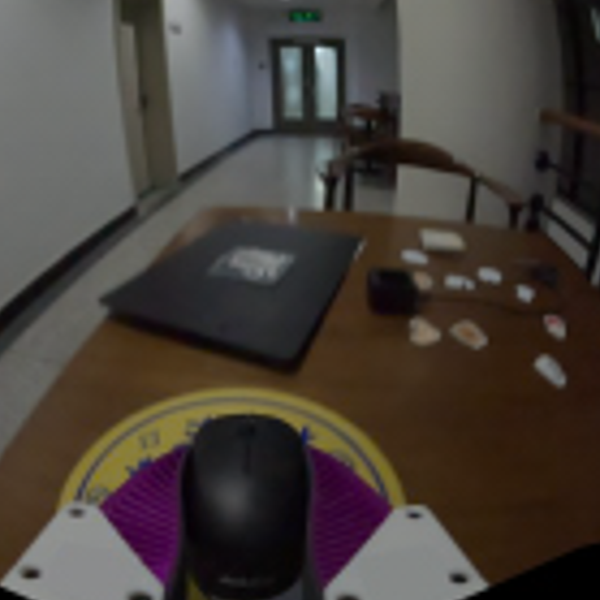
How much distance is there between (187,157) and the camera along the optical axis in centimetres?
374.4

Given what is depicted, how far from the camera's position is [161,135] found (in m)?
3.20

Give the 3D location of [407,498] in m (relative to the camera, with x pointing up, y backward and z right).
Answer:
(-0.127, -0.215, 0.075)

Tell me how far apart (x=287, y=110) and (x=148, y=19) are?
3839 millimetres

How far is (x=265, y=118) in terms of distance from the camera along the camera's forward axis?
6.21 metres

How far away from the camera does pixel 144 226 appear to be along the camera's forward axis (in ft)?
8.75

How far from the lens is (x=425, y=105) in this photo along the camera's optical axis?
4.756 ft

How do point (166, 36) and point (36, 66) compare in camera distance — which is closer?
point (36, 66)

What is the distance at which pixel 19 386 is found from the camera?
47.53 inches

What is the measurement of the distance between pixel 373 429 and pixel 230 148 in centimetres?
569.9

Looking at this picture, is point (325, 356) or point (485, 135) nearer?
point (325, 356)

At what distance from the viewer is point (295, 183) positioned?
365.8 cm

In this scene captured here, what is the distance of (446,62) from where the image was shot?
1.25 meters

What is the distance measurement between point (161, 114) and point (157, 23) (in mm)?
939

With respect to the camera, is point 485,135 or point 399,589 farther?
point 485,135

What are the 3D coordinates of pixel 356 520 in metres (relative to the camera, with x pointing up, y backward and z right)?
(-0.063, -0.096, 0.018)

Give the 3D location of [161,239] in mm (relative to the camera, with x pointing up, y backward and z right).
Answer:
(423, -2443, -932)

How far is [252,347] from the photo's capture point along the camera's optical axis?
32.2 centimetres

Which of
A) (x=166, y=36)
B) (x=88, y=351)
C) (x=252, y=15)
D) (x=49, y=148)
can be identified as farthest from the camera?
(x=252, y=15)

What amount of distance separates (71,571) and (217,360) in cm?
27.0

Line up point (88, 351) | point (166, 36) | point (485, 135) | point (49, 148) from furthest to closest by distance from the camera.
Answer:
1. point (166, 36)
2. point (49, 148)
3. point (485, 135)
4. point (88, 351)

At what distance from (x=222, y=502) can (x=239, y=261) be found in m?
0.38

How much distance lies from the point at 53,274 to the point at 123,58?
6.696ft
